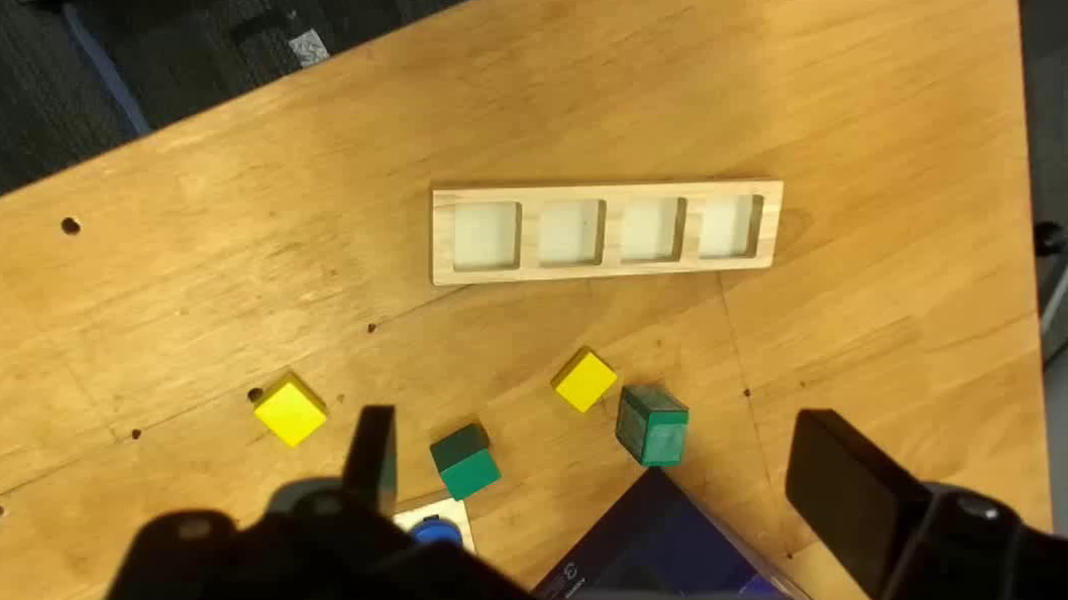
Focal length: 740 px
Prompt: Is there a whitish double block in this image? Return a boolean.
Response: False

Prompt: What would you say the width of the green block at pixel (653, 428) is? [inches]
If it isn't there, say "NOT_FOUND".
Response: 1.7 in.

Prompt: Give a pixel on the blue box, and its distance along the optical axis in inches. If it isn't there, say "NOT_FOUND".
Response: (667, 544), 17.6 in

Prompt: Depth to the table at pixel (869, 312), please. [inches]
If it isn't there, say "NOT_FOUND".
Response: 19.6 in.

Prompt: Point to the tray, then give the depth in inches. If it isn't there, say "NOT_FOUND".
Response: (443, 236), 16.0 in

